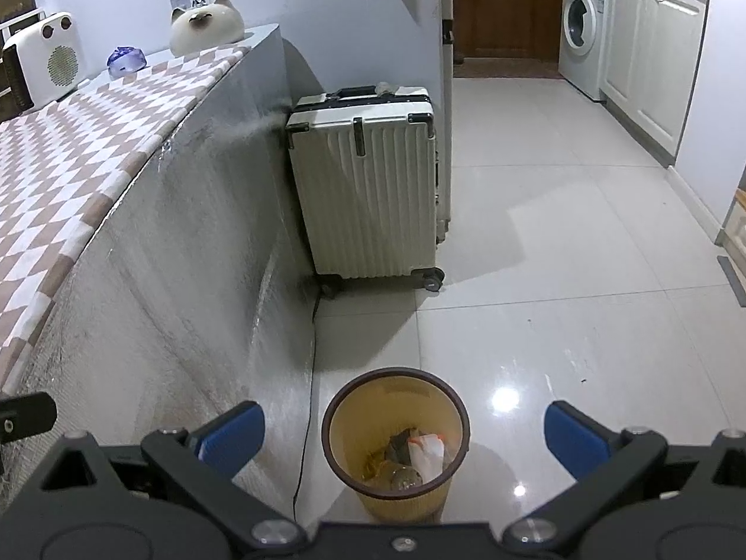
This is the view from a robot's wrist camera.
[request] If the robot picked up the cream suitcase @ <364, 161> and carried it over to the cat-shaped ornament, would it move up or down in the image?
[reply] up
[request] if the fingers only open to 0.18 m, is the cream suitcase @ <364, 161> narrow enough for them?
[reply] no
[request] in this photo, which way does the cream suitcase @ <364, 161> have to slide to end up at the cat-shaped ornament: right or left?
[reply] left
